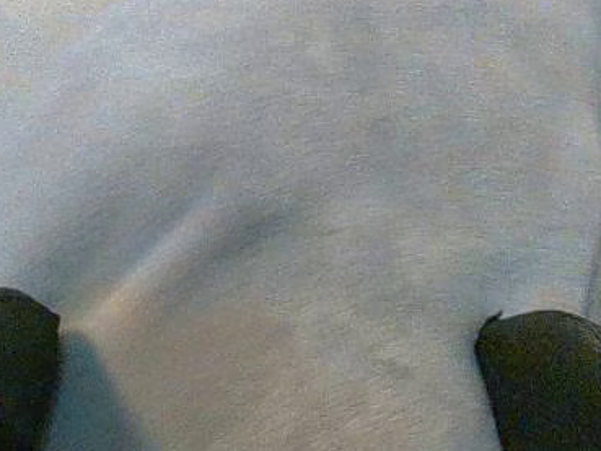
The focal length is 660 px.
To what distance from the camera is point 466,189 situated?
0.417ft

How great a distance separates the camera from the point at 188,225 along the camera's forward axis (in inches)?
4.45

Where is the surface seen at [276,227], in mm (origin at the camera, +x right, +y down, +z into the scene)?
(-4, 0, 114)

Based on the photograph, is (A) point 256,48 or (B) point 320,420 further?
(A) point 256,48

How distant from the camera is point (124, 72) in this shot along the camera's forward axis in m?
0.12

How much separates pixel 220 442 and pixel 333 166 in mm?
54

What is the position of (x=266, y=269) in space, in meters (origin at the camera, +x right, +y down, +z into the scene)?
(-0.006, 0.007, 0.109)

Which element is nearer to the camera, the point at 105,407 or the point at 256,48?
the point at 105,407

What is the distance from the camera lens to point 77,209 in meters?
0.11

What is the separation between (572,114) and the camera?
0.15 meters

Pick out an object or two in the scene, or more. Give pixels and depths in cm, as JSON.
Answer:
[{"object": "pillow", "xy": [344, 129], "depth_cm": 12.6}]

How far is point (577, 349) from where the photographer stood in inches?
3.50

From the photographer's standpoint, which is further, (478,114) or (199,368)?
(478,114)

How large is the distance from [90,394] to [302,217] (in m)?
0.05

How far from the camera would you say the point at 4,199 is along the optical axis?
0.337 feet

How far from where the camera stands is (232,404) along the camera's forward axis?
94 millimetres

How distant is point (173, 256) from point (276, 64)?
43mm
